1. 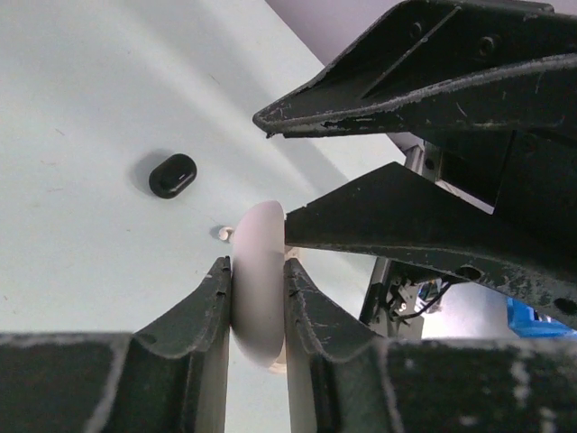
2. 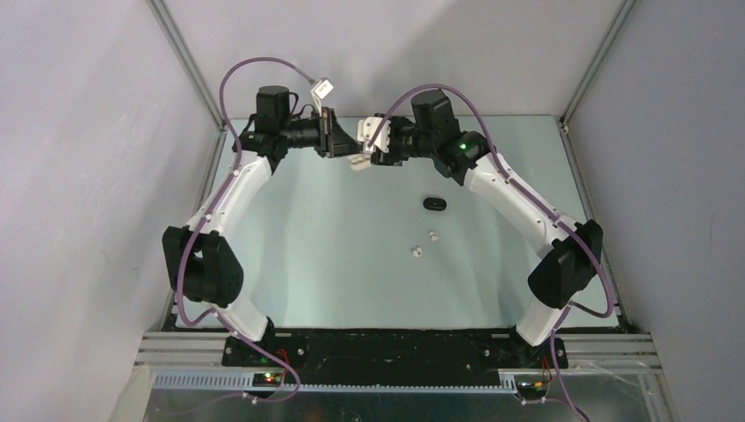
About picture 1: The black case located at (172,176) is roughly 38 mm across.
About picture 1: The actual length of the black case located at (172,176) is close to 63 mm.
